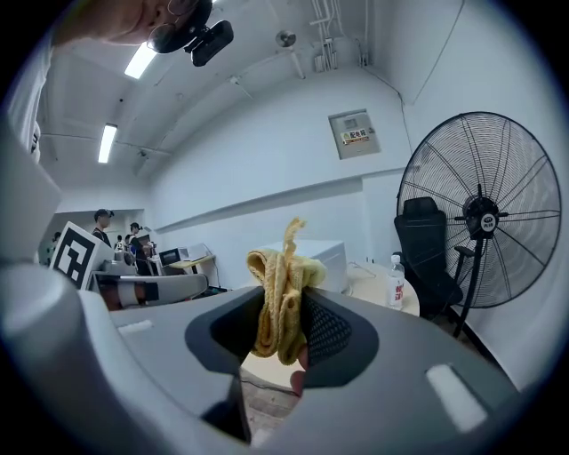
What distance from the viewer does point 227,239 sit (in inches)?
82.42

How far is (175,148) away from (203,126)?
1039 mm

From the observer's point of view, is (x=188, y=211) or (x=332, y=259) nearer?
(x=332, y=259)

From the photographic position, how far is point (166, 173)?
253.2cm

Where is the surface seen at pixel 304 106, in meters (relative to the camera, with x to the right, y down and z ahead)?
(0.237, -1.432, 1.329)

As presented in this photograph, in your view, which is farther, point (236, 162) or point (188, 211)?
point (188, 211)

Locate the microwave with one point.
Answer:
[311, 255]

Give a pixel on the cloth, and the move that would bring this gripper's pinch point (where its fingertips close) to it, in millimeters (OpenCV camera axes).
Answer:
(281, 301), offset (5, -2, -26)

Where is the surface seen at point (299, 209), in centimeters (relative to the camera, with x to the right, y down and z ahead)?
(17.1, -17.1, 162.4)

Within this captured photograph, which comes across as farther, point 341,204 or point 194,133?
point 194,133

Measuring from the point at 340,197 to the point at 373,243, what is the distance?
62.0cm

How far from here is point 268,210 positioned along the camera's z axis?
5.825ft

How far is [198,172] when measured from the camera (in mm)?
2050

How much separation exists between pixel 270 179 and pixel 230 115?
1395mm

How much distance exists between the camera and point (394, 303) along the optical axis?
0.365 meters

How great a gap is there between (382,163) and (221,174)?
2074 millimetres

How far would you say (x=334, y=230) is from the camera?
58.75 inches

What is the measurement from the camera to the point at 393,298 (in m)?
0.366

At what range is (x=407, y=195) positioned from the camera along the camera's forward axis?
107.6cm
